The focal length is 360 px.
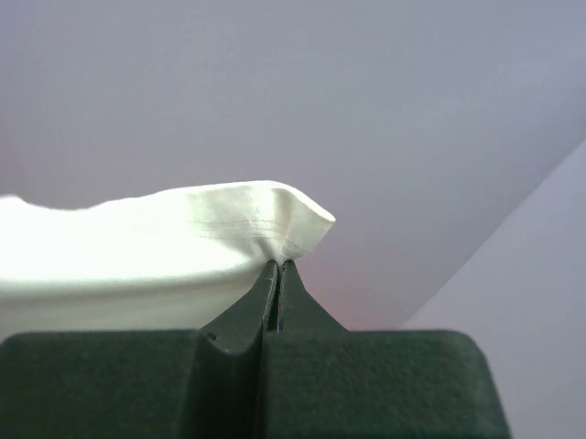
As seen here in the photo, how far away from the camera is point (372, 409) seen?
29 millimetres

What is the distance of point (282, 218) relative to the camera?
0.146 meters

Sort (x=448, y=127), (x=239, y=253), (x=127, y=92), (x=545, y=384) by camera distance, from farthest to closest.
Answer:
(x=545, y=384) > (x=127, y=92) > (x=448, y=127) > (x=239, y=253)

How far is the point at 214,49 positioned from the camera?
53.3cm

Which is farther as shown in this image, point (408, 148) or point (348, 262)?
point (348, 262)

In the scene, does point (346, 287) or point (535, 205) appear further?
point (346, 287)

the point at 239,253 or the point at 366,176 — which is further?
the point at 366,176

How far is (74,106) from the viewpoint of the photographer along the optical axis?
1.982 ft

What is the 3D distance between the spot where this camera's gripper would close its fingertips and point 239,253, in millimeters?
19

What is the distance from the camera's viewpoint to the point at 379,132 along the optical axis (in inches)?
21.96

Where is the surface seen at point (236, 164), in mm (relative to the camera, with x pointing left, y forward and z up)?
(100, 615, 98)

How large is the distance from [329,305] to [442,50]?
0.493 meters

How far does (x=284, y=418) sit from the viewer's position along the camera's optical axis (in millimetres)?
29

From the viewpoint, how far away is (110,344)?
0.033 meters

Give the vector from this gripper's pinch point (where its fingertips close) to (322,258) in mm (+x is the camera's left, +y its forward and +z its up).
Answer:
(-57, 532, -50)

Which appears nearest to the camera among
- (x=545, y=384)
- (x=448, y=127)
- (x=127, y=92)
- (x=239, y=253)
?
(x=239, y=253)

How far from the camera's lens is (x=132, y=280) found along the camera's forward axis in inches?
5.69

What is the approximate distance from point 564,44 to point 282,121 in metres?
0.398

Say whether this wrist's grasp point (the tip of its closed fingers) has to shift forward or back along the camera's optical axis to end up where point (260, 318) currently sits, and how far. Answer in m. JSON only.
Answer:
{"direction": "back", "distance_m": 0.062}

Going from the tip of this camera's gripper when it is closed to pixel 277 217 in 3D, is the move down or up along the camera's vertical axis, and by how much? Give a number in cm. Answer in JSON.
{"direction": "up", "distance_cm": 2.1}

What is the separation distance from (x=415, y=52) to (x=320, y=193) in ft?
0.841

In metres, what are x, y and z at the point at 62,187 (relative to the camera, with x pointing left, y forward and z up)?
(0.447, 0.684, 0.064)

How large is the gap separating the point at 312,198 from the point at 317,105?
15.6cm

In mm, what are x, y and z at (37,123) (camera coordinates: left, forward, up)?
(455, 628, 173)

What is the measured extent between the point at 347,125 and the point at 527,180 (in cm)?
29.7

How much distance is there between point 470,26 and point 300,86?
0.242 meters

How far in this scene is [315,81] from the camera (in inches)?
21.09
